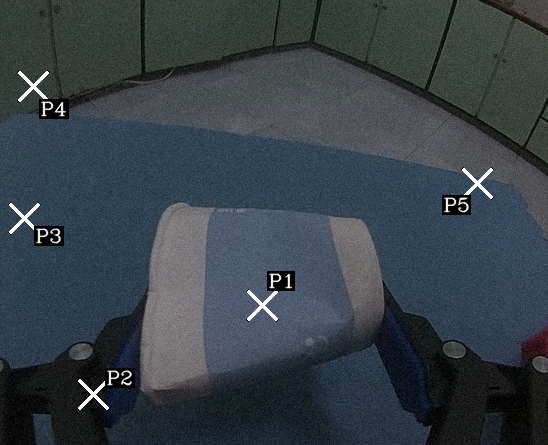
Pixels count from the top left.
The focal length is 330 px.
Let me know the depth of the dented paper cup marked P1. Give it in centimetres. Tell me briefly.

Estimated at 9.2 cm.

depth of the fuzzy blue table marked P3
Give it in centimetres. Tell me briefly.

Close to 18.0 cm.

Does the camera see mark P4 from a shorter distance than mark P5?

no

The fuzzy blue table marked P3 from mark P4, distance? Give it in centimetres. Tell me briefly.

~123.9 cm

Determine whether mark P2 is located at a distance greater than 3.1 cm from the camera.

yes

